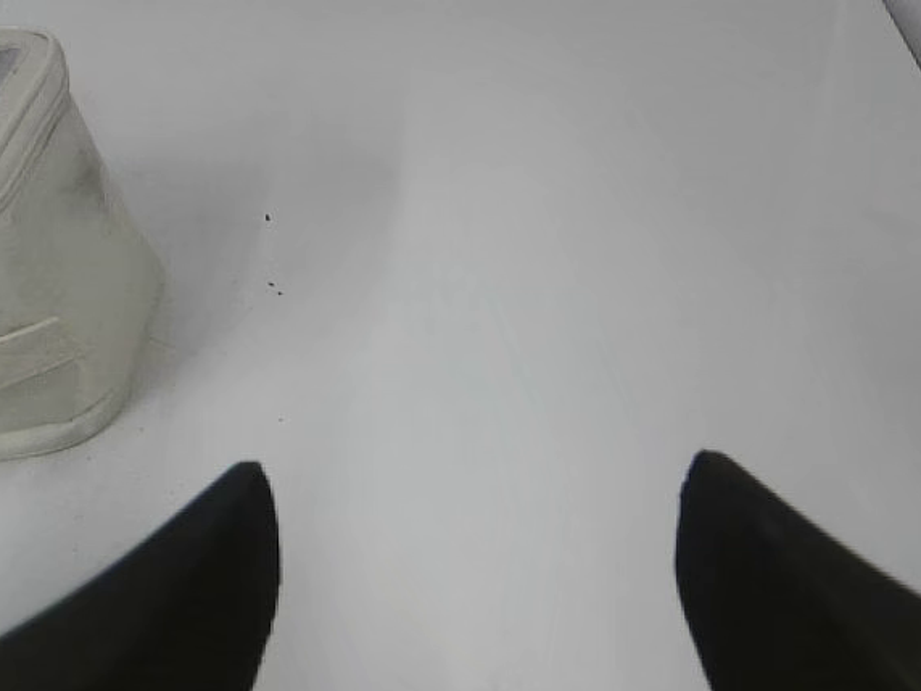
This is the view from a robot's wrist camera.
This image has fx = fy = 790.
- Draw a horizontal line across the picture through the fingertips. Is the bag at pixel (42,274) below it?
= No.
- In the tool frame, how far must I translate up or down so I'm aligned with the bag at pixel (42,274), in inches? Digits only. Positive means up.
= -1.5
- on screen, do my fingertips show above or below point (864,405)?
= Below.
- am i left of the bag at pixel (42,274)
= No.
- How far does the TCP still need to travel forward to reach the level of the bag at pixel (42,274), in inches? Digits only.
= 9.4
